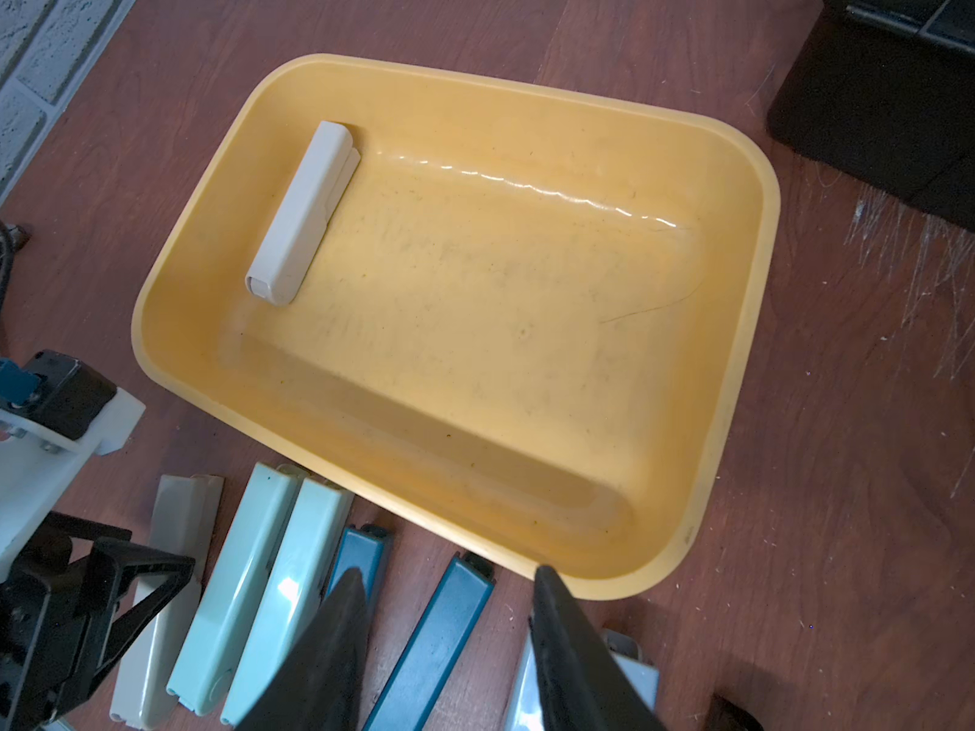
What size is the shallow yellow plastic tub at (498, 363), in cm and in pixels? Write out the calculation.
Real size ≈ 35.5 cm
Edges: (201, 179), (737, 394)
Apparent size = sqrt((737 - 201)^2 + (394 - 179)^2) = 578 px
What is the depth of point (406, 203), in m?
0.331
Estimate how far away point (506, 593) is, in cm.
24.9
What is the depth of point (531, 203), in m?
0.312
